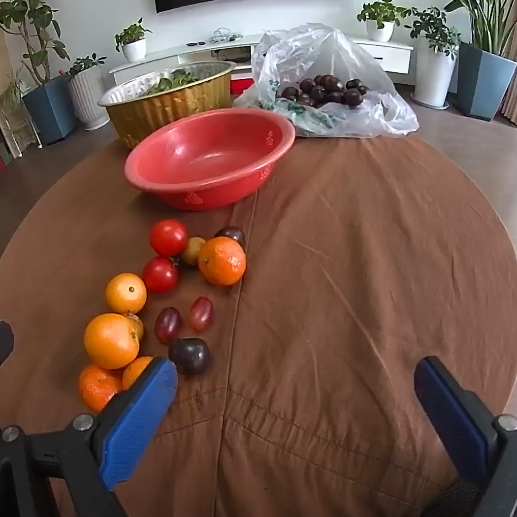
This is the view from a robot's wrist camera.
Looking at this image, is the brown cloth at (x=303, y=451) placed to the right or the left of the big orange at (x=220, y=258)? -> right
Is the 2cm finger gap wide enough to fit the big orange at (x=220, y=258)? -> No.
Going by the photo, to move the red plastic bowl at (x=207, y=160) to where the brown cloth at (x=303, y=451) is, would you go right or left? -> right
